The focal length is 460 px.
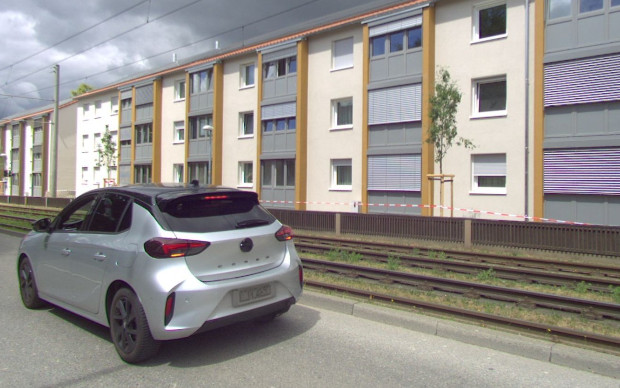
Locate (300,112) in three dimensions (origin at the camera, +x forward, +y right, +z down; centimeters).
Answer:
(2164, -46, -372)

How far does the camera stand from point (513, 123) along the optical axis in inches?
609

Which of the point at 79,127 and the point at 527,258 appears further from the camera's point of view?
the point at 79,127

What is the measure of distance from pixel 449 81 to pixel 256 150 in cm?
1107

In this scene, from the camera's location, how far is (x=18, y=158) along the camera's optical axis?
50606 mm

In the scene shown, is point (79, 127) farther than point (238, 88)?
Yes

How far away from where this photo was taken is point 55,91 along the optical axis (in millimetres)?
34743

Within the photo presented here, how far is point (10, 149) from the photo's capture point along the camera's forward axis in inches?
2114

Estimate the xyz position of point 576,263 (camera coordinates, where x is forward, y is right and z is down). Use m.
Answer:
(9.27, 5.36, 1.35)

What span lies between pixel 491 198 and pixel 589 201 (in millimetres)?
3105

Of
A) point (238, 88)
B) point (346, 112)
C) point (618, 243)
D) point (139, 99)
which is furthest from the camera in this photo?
point (139, 99)

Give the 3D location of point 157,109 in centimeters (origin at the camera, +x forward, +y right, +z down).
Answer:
(3084, -1011, -545)

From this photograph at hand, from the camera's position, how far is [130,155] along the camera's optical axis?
3298 centimetres

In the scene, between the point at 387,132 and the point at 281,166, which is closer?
the point at 387,132

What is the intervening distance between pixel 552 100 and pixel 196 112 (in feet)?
64.5

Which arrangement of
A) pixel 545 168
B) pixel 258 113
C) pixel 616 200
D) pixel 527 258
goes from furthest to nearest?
pixel 258 113 > pixel 545 168 > pixel 616 200 > pixel 527 258

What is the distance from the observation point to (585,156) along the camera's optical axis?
13591mm

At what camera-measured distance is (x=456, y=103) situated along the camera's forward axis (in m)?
14.0

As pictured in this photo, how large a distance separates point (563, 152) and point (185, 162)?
2087 centimetres

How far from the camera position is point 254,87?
80.7 ft

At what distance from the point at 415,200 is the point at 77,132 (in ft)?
133

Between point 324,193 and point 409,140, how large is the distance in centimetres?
509

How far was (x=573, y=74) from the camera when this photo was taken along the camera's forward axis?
1379 centimetres
